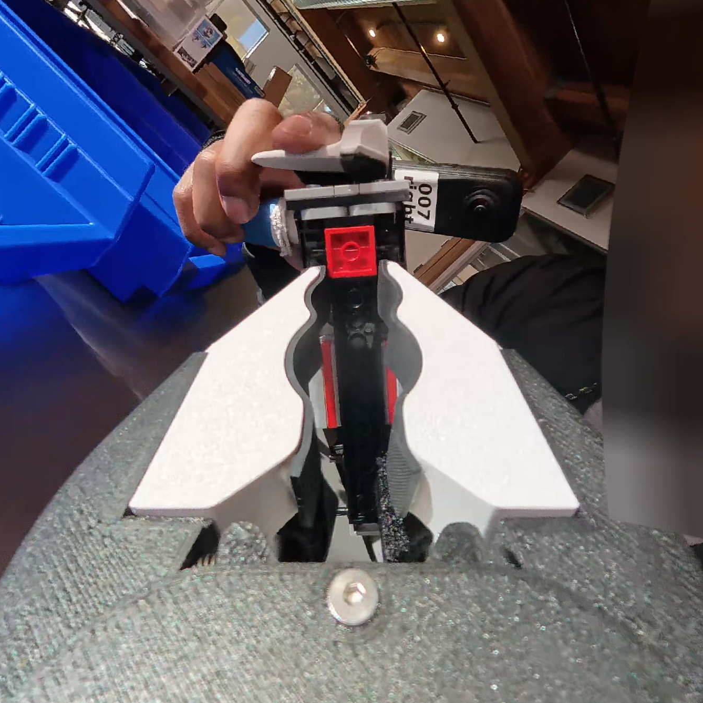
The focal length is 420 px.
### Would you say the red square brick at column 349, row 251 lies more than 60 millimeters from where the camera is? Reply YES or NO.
YES.

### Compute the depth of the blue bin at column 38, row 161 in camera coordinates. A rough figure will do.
Approximately 246 millimeters.

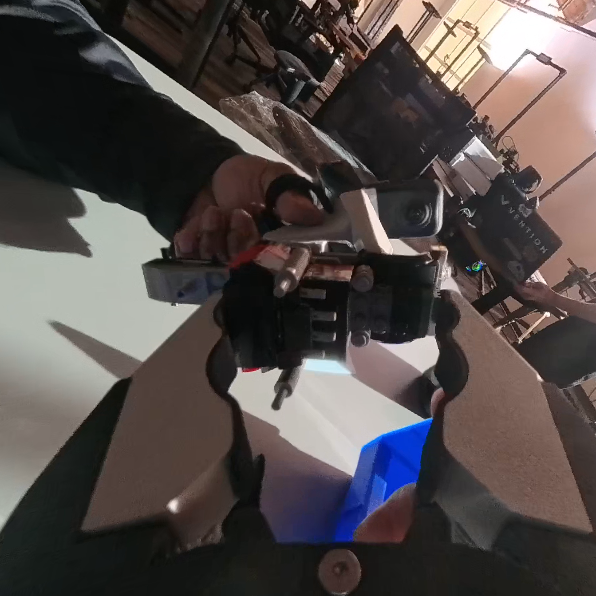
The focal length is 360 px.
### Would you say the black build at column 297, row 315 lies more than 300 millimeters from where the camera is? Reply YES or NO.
NO.

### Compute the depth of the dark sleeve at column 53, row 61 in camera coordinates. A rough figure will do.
Approximately 292 millimeters.

